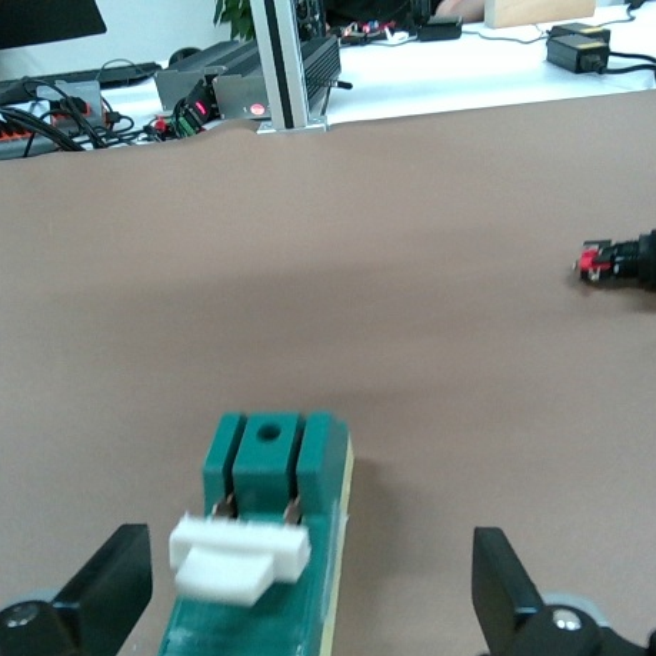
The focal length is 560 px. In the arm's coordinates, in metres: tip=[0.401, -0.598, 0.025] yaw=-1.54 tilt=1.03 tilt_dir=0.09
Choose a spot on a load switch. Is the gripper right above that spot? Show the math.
Load switch: at (266, 502)
Where the gripper would land: (313, 568)
Error right in the picture ≈ -0.015 m
Error up in the picture ≈ 0.022 m
Picture right, in the arm's axes = (cos(yaw), sin(yaw)) = (cos(-1.54), sin(-1.54)) = (0.031, -1.000)
Picture up, in the arm's axes = (-sin(yaw), cos(yaw)) = (1.000, 0.031)
Move = error right · picture right + error up · picture up = -0.015 · (0.031, -1.000) + 0.022 · (1.000, 0.031) = (0.022, 0.016) m
Goal = tip + move = (0.401, -0.598) + (0.022, 0.016) = (0.423, -0.582) m
Length of the move = √(0.022² + 0.016²) = 0.027 m
Lined up (within 0.02 m)? 0.027 ≥ 0.02, so no
